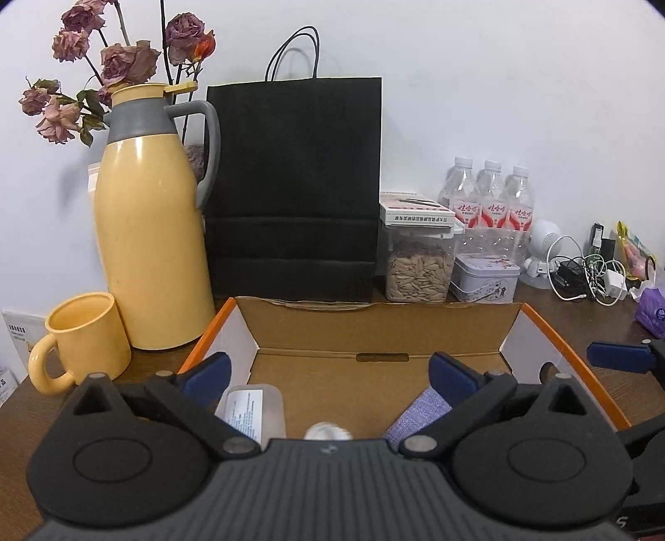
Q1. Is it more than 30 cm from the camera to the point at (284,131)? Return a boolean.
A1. true

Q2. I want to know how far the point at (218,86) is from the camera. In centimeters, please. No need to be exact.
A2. approximately 37 cm

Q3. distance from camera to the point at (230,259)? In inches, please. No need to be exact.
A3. approximately 18 in

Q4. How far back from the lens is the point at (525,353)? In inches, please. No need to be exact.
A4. approximately 11 in

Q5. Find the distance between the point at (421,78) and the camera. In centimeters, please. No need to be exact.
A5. approximately 45 cm

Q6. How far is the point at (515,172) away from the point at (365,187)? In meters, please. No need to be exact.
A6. approximately 0.32 m

